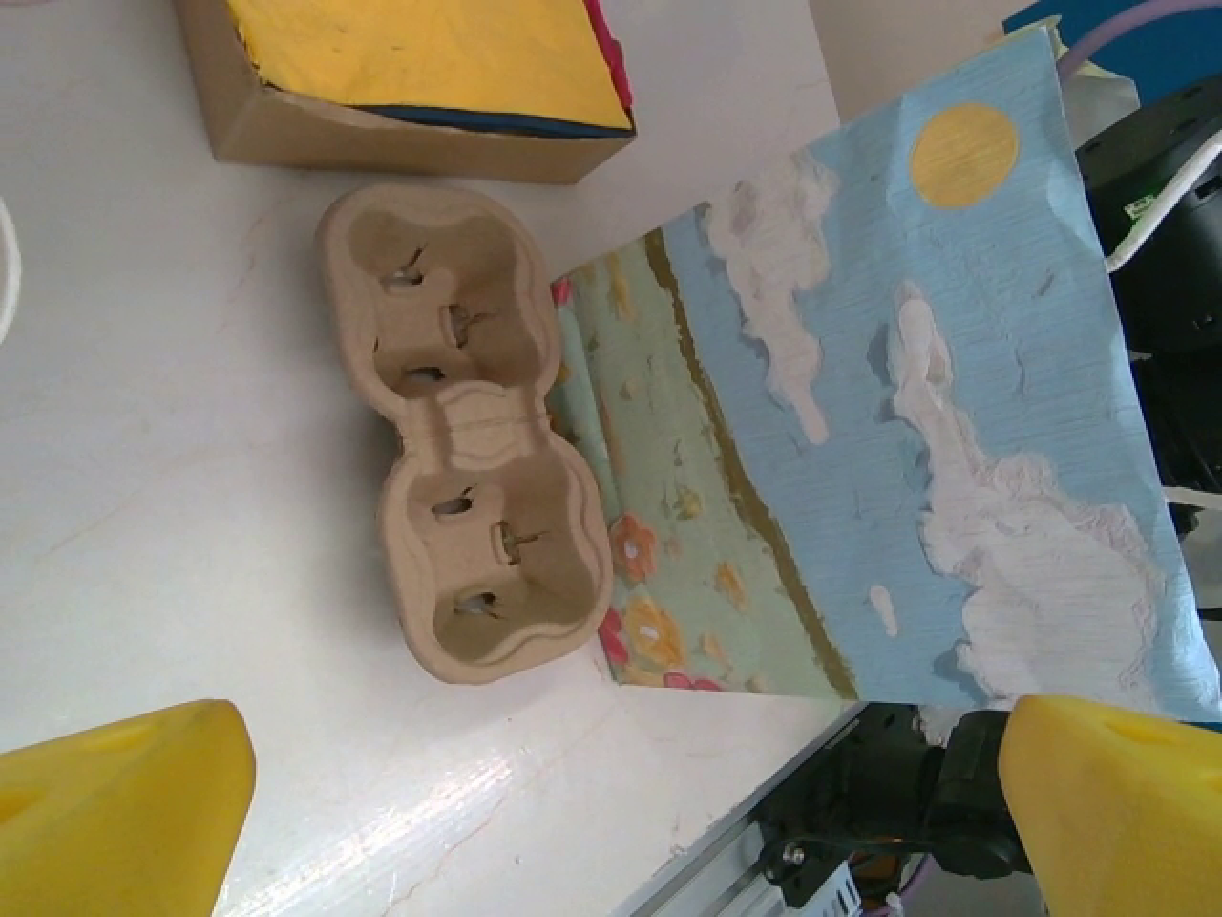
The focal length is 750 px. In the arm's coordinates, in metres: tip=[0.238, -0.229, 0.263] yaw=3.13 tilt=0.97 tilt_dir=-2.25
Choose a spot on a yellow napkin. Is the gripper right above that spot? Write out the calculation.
Yellow napkin: pixel (468, 56)
Going straight down, the gripper lands at: (173, 686)
Error right in the picture ≈ 0.074 m
Error up in the picture ≈ 0.279 m
Picture right, in the arm's axes = (cos(yaw), sin(yaw)) = (cos(3.13), sin(3.13)) = (-1.000, 0.012)
Picture up, in the arm's axes = (-sin(yaw), cos(yaw)) = (-0.012, -1.000)
Move = error right × picture right + error up × picture up = 0.074 × (-1.000, 0.012) + 0.279 × (-0.012, -1.000) = (-0.077, -0.278) m
New position = tip + move = (0.238, -0.229) + (-0.077, -0.278) = (0.161, -0.507) m
Distance to move = √((-0.077)² + (-0.278)²) = 0.288 m
Lined up (within 0.02 m)? 0.288 ≥ 0.02, so no
